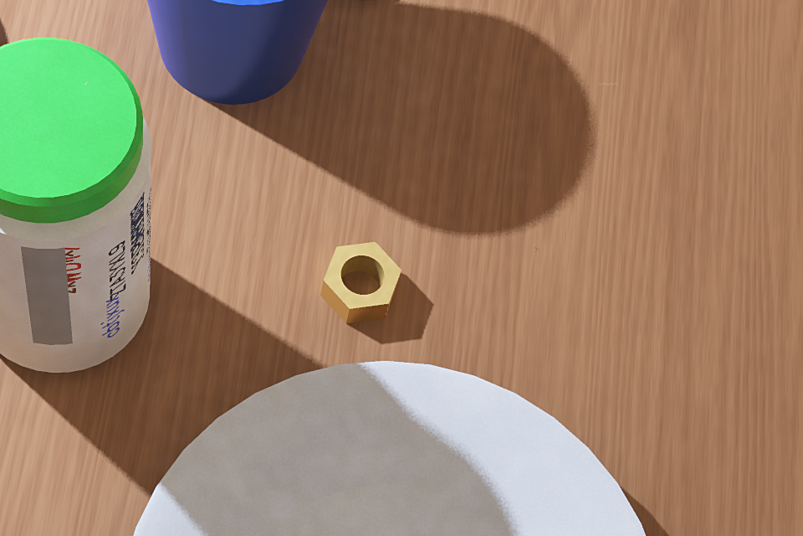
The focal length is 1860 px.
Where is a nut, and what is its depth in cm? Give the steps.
Pixel: (368, 264)
Edges: (345, 321), (375, 242)
Span in pixels = sqrt((375 - 345)**2 + (321 - 242)**2) = 85 px
Physical span ~ 3.2 cm
Depth = focal length * physical span / span in pixels = 1860 * 3.2 / 85 = 70.0 cm
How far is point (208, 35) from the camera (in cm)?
67.2
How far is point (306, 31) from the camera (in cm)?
69.3
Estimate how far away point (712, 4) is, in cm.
78.0
